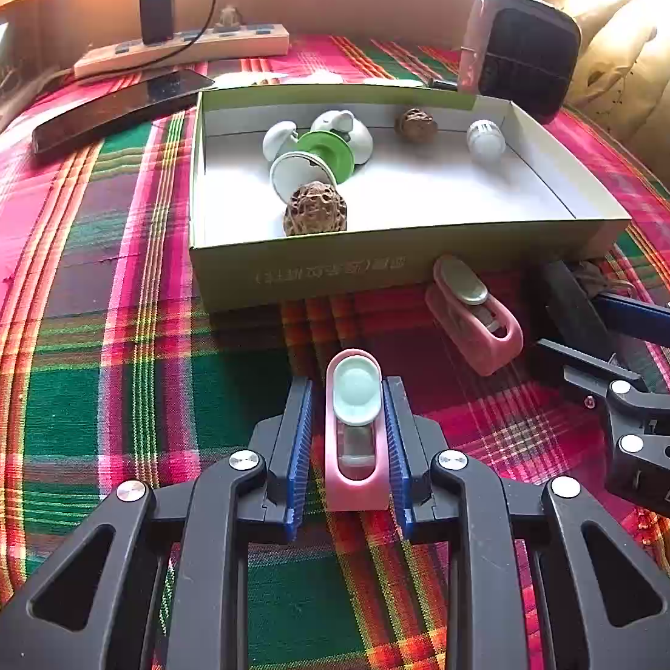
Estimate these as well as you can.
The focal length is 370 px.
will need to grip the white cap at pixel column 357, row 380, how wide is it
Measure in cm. about 1.4 centimetres
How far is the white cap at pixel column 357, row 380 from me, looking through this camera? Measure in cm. about 10.9 centimetres
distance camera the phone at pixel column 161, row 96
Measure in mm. about 241 millimetres
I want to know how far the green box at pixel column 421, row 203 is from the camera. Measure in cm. about 20.2 centimetres
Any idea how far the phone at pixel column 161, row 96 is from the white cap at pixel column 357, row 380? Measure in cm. about 27.0 centimetres
